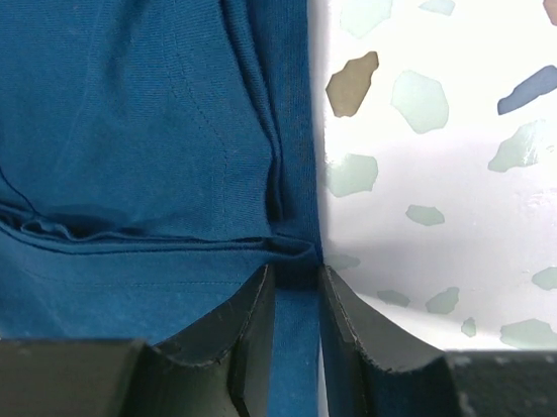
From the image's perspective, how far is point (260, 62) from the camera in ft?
0.407

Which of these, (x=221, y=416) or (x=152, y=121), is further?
(x=152, y=121)

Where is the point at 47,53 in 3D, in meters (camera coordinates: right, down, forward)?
(-0.087, -0.059, 0.156)

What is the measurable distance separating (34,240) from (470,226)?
0.197 meters

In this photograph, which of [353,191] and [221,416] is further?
[353,191]

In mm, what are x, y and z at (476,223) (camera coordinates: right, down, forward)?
(60, 5, 117)

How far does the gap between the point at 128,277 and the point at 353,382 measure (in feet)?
0.495

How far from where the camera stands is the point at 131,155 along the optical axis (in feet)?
0.529

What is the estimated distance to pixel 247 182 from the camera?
0.468ft

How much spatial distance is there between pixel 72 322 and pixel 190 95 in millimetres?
165

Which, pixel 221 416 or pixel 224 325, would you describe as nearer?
pixel 221 416

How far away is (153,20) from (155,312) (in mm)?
133

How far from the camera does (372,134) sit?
4.69 inches

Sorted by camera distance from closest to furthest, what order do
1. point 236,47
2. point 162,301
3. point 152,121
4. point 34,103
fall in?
point 236,47 < point 152,121 < point 34,103 < point 162,301

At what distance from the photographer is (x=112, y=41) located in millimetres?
139

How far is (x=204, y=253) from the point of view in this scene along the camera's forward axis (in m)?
0.166

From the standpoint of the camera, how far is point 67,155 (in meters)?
0.175

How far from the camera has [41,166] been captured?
7.37 inches

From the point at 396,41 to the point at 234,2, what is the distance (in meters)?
0.047

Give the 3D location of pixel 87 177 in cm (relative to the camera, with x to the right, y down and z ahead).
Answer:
(-8.3, -1.3, 17.7)

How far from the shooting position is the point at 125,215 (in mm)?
180

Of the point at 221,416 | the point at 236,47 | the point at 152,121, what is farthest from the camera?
the point at 152,121

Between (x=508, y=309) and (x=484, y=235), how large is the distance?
29 millimetres
